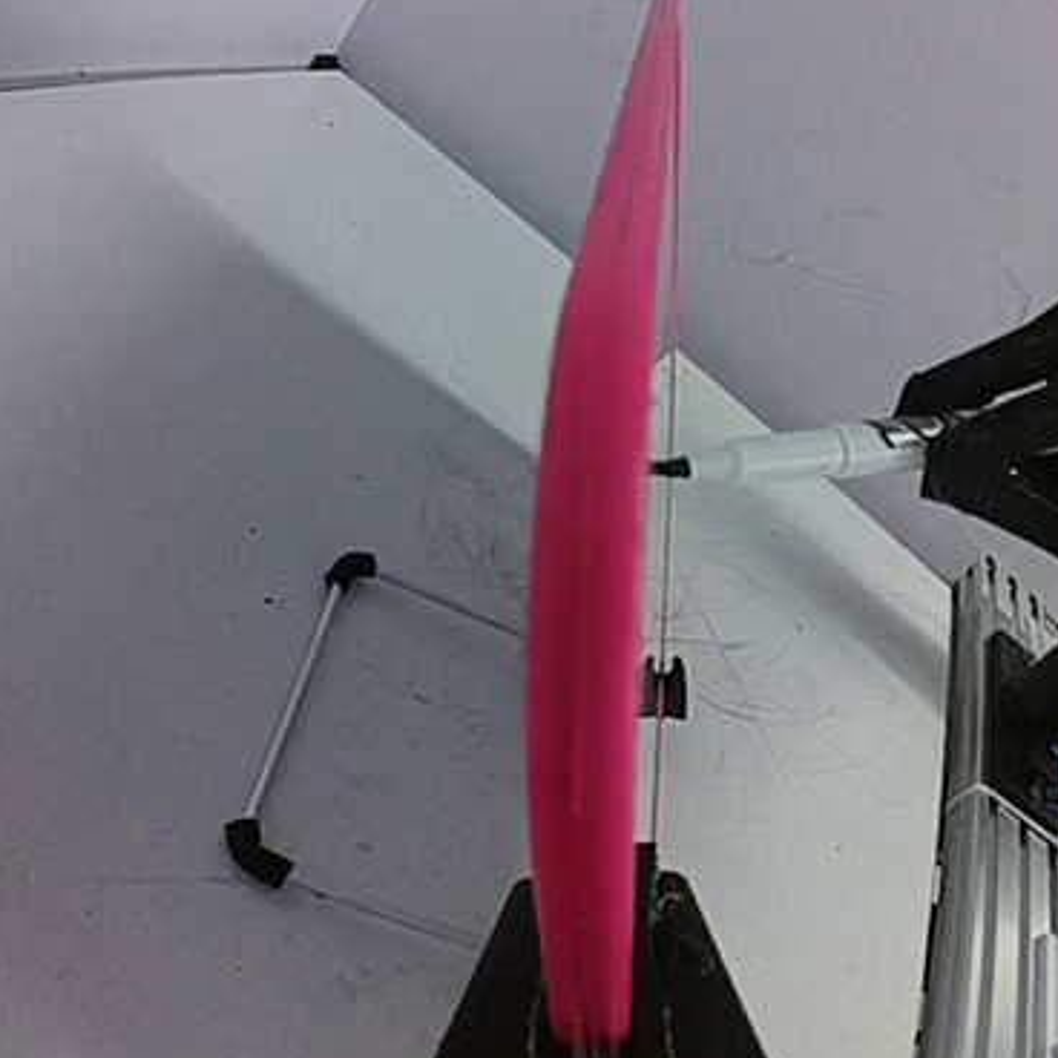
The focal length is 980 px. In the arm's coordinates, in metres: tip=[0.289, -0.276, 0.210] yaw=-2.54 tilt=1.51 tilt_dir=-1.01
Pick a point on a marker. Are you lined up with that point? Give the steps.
Marker: at (852, 449)
Going straight down, the gripper lands: below the image
Gap right in the image ≈ 0.038 m
Gap up in the image ≈ 0.093 m
Image right, in the arm's axes = (cos(yaw), sin(yaw)) = (cos(-2.54), sin(-2.54)) = (-0.824, -0.566)
Image up, in the arm's axes = (-sin(yaw), cos(yaw)) = (0.566, -0.824)
Move = gap right × image right + gap up × image up = 0.038 × (-0.824, -0.566) + 0.093 × (0.566, -0.824) = (0.021, -0.098) m
New position = tip + move = (0.289, -0.276) + (0.021, -0.098) = (0.310, -0.374) m
Length of the move = √(0.021² + (-0.098)²) = 0.100 m
Lined up (within 0.02 m)? 0.100 ≥ 0.02, so no
